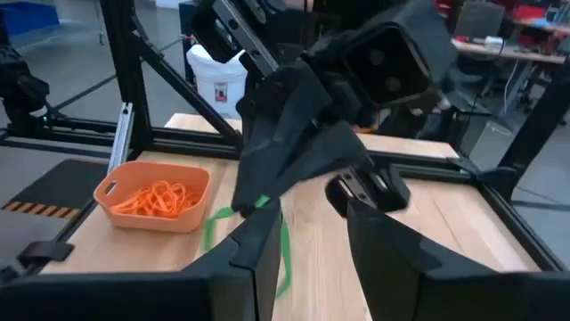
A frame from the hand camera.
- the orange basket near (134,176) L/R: Left
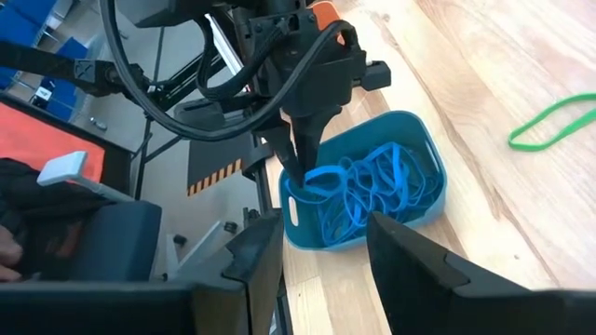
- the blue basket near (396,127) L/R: Right
